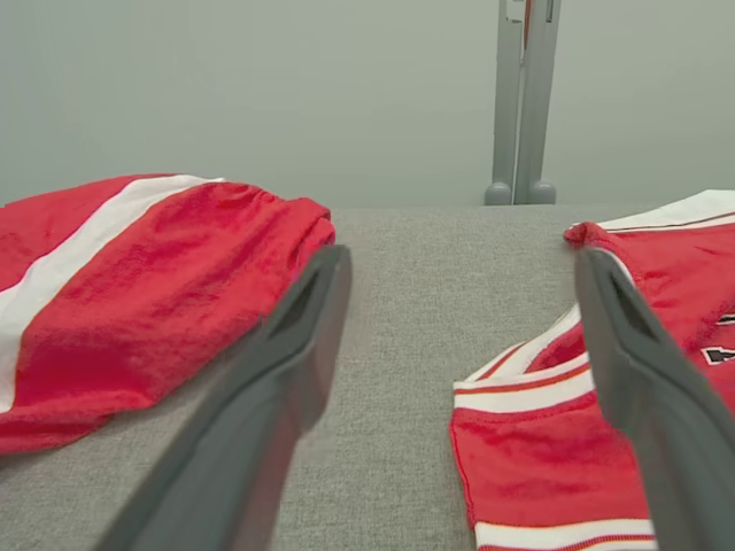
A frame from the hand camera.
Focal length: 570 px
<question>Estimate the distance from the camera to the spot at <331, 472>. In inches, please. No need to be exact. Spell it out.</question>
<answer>eleven inches</answer>
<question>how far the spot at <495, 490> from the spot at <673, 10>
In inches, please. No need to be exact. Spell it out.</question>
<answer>twenty-seven inches</answer>
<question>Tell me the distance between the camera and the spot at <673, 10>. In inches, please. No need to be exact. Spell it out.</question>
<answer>twenty-six inches</answer>
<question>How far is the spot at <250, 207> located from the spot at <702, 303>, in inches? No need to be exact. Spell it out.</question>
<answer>eleven inches</answer>
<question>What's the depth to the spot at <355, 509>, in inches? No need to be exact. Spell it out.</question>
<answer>ten inches</answer>
